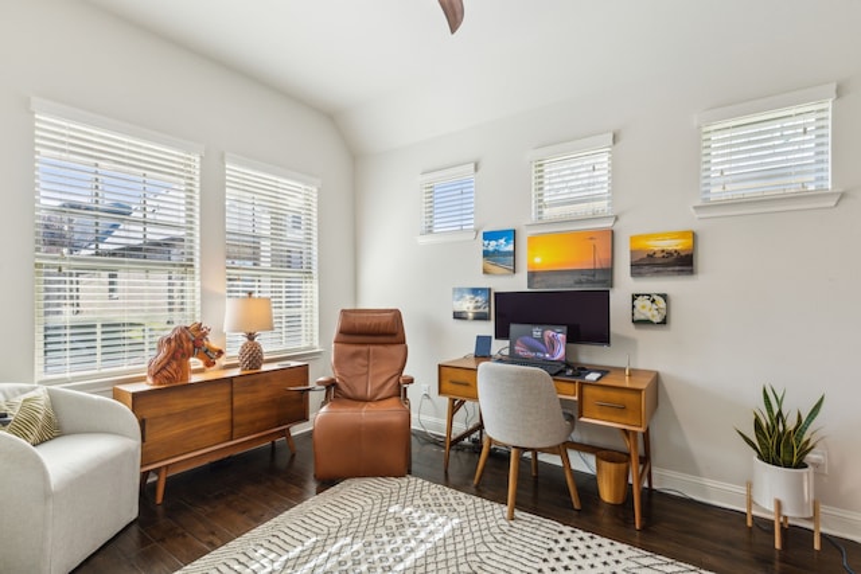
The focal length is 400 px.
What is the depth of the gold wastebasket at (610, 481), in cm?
246.9
